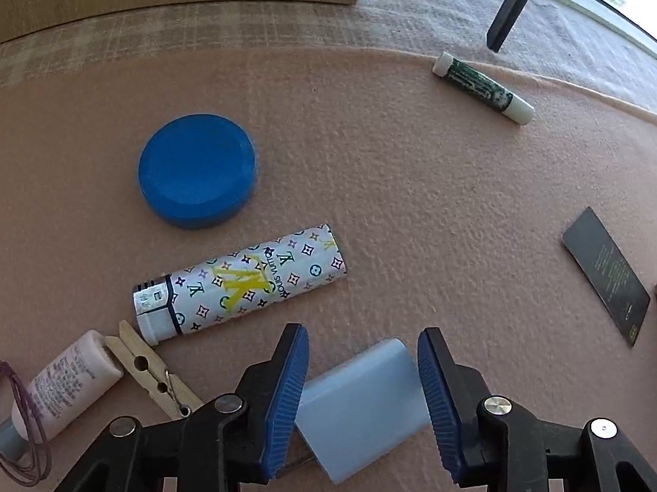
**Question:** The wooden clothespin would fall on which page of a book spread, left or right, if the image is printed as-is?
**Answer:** Left.

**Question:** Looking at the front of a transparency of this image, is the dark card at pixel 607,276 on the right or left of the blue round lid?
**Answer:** Right.

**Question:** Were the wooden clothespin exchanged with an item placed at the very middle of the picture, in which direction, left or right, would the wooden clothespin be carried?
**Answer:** Right.

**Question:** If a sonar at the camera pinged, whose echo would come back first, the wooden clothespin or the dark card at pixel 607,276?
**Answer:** The wooden clothespin.

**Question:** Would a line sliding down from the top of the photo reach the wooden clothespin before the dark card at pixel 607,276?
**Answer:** No.

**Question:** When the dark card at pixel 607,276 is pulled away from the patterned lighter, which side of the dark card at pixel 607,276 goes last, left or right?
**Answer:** Left.

